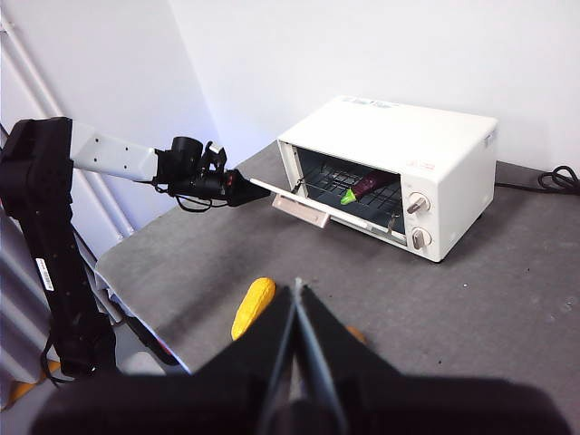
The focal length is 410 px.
the oven located at (426,145) real width: 0.268 metres
camera-to-eggplant located at (362,188) distance: 0.739 metres
measured distance the eggplant located at (362,188) to the oven located at (426,145): 0.131 metres
the oven located at (426,145) size along longest axis: 0.416 metres
